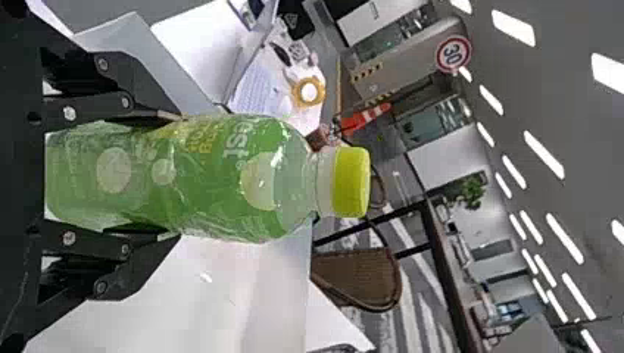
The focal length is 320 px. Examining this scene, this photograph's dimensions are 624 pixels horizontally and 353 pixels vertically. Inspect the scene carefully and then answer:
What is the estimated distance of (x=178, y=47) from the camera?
748mm

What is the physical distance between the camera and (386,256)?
4.998 feet

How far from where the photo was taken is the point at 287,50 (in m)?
1.46

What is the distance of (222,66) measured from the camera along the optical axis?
0.89 meters

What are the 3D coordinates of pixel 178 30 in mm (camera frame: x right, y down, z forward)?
(-326, -356, 773)

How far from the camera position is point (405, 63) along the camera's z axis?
7612mm

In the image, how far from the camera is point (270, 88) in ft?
3.61

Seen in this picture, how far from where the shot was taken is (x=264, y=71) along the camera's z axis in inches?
44.32

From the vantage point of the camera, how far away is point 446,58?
4252 millimetres

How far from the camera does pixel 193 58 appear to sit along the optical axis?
0.79 m
